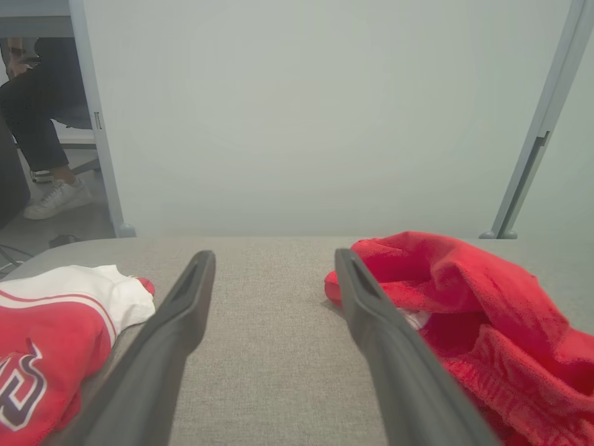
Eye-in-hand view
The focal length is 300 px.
From where the picture was taken, the garment at x=503, y=335 is about 164 millimeters away.
Looking at the surface at x=521, y=414 and the surface at x=83, y=375, what sits nearer the lens is the surface at x=521, y=414.
The picture puts the surface at x=301, y=116 at a depth of 635 millimeters.
Taking depth into account, the surface at x=521, y=414 and the garment at x=503, y=335 are 37 millimeters apart.
For the surface at x=234, y=351 versus the surface at x=310, y=305, closer to the camera is the surface at x=234, y=351.
The segment joining the surface at x=301, y=116 and the surface at x=310, y=305 has a length of 445 millimeters.
